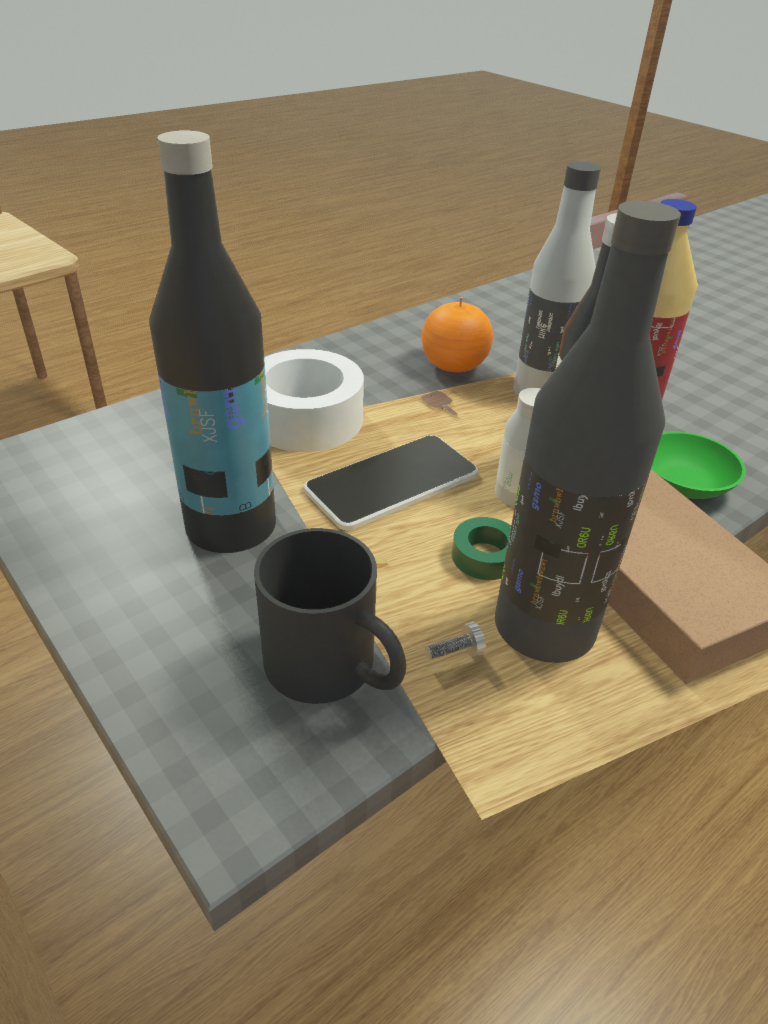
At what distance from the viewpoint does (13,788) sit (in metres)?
1.21

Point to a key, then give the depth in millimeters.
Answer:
[438, 402], 798 millimeters

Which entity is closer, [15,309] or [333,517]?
[333,517]

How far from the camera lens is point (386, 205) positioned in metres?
3.44

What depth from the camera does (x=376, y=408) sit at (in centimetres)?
79.1

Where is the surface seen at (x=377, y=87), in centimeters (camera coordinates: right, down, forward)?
(-4.6, -299.7, 538.7)

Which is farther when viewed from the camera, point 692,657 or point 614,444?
point 692,657

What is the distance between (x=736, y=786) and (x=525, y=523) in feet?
3.35

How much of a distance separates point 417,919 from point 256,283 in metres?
2.23

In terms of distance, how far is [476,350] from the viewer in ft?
2.67

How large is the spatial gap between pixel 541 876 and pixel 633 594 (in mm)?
755

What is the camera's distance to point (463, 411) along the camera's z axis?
792 mm

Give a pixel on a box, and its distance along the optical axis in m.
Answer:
[690, 586], 0.550 m

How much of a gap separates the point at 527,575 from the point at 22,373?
6.853 feet

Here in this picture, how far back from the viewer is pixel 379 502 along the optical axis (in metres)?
0.66

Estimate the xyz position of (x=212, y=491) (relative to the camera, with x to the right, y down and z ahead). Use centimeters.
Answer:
(-12.9, -1.5, 57.5)

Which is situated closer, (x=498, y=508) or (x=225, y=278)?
(x=225, y=278)

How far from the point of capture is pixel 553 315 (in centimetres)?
74.4

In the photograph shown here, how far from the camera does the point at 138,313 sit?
8.272 feet
